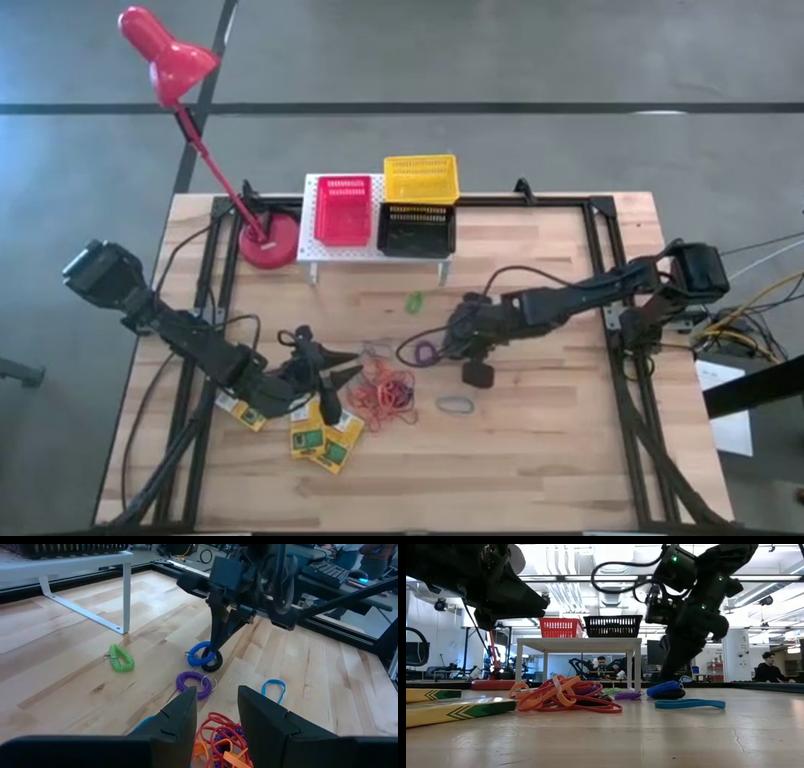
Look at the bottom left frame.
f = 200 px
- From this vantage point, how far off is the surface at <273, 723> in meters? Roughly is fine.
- Roughly 0.07 m.
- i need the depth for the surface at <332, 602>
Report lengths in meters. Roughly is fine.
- Roughly 0.51 m.
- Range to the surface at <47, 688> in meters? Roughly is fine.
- Roughly 0.24 m.
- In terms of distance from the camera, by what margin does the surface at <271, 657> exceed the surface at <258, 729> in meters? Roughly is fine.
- Roughly 0.33 m.
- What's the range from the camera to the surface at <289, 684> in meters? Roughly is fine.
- Roughly 0.35 m.
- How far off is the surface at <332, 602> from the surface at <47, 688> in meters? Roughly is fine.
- Roughly 0.62 m.
